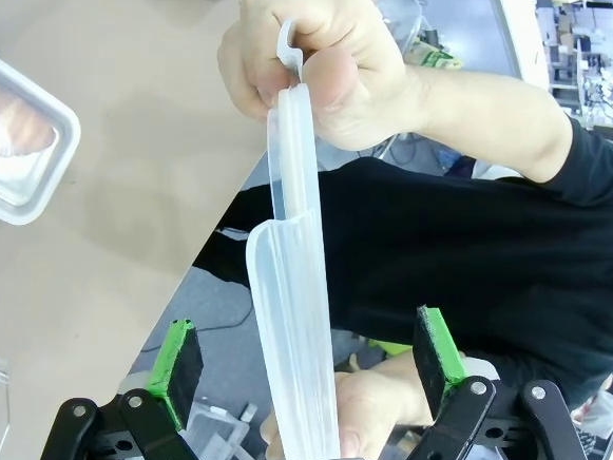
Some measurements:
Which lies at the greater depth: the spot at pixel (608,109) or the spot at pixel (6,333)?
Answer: spot at pixel (608,109)
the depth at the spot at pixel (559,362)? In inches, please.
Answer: 15.6
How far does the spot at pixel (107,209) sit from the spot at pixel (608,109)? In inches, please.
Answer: 193.7
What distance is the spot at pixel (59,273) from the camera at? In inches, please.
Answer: 15.7
